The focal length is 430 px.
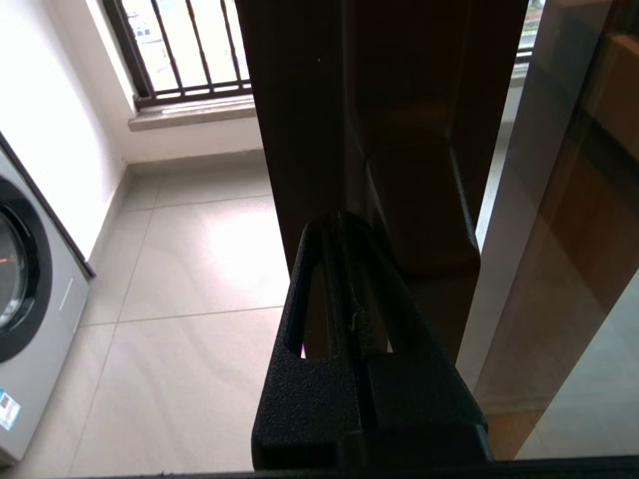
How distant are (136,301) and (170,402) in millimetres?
361

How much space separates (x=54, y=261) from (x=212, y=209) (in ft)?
1.766

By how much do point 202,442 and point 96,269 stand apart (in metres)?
0.743

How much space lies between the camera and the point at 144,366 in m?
1.174

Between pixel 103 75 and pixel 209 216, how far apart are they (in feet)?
2.400

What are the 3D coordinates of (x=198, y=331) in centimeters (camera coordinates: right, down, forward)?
(-35.3, 26.4, 122.7)

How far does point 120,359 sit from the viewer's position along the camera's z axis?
3.915 feet

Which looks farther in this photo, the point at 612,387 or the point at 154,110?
the point at 154,110

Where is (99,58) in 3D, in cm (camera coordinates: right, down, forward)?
(-85.1, -69.9, 161.6)

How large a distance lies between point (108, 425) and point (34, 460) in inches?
7.84

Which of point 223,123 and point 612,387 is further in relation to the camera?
point 223,123

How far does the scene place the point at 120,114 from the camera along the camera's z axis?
1725mm

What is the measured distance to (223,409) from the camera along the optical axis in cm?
107.4

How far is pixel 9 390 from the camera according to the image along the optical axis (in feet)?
3.518

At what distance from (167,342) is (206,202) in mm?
569

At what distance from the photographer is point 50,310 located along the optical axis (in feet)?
4.163

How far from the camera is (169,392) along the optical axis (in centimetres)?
111.5

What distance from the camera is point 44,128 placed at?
4.536 feet

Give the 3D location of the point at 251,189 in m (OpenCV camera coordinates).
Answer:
(-0.258, -0.190, 1.609)

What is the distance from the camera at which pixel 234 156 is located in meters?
1.764

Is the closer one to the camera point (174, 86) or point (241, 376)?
point (241, 376)
